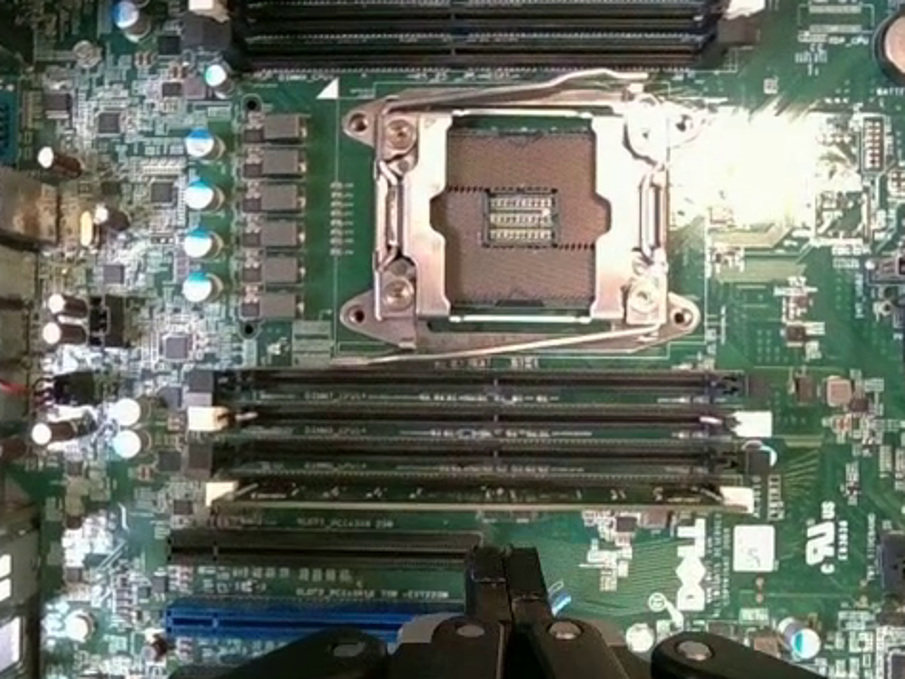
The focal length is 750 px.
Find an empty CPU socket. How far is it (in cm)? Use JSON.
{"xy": [518, 216], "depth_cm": 21.6}
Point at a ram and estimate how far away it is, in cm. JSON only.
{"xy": [476, 494], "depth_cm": 21.5}
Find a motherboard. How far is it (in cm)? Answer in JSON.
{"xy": [833, 384], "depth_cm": 21.3}
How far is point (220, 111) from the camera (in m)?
0.221
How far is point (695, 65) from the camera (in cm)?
21.3
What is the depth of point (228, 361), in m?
0.221
